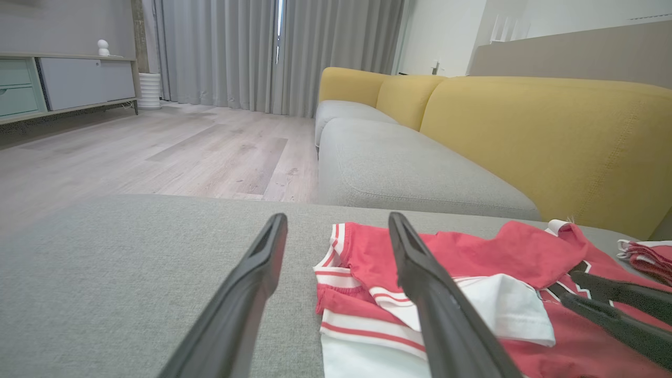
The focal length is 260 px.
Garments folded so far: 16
### dist the surface at <563, 328> to the surface at <354, 83> (centimeters)? Round it.
Estimated: 275 cm.

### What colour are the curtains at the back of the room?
Grey

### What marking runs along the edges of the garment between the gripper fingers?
Its edges have red and white stripes.

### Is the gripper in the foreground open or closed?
The gripper is open, with a gap between its two fingers.

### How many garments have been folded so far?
16 garments have been folded so far.

### How far does the camera sit from the surface at <354, 83> (centimeters)? Round it.
Its depth is about 262 cm.

### From this vantage point, how far off is the yellow backrest at <525, 136> (centimeters)? Round it.
Roughly 80 cm from the viewpoint.

